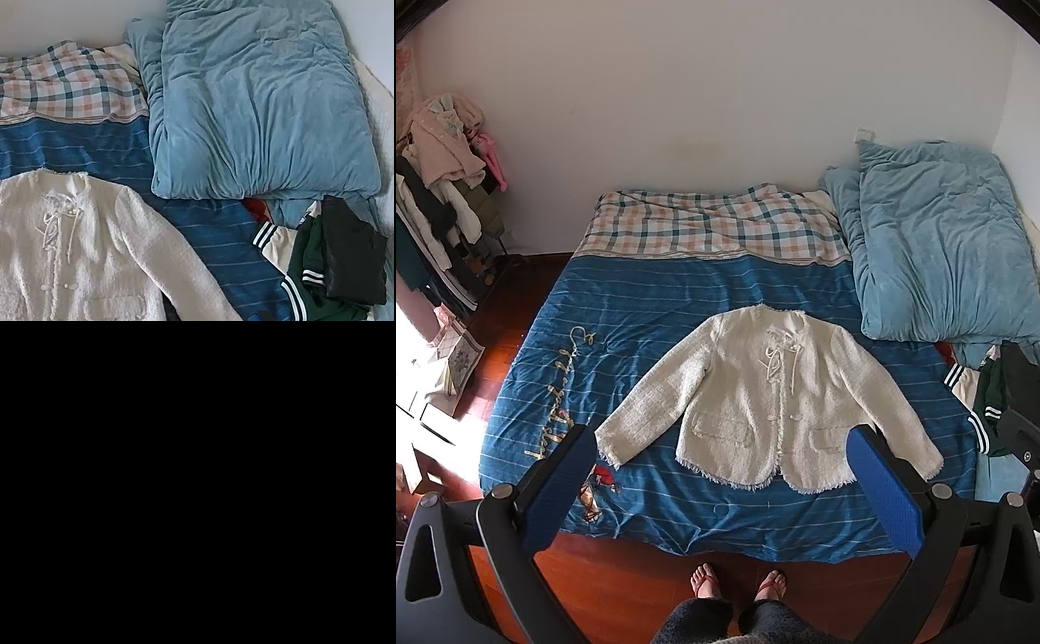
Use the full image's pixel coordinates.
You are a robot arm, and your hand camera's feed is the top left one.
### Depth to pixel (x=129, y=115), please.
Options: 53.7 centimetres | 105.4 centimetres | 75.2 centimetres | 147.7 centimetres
105.4 centimetres

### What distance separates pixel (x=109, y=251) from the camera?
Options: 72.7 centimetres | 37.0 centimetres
72.7 centimetres

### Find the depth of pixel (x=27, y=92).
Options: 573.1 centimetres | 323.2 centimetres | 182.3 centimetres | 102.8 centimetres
102.8 centimetres

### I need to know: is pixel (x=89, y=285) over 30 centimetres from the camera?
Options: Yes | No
Yes

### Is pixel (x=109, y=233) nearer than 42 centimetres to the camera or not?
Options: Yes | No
No

